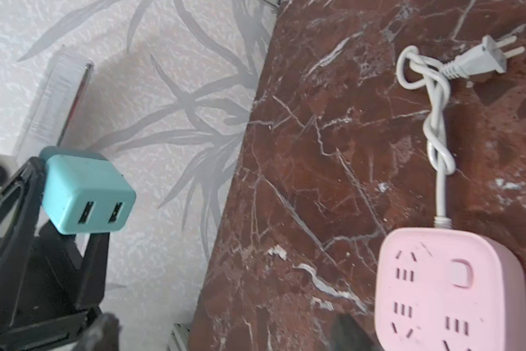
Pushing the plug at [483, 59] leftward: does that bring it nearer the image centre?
yes
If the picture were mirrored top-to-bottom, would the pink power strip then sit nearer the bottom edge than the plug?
no
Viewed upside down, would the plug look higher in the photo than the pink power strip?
no
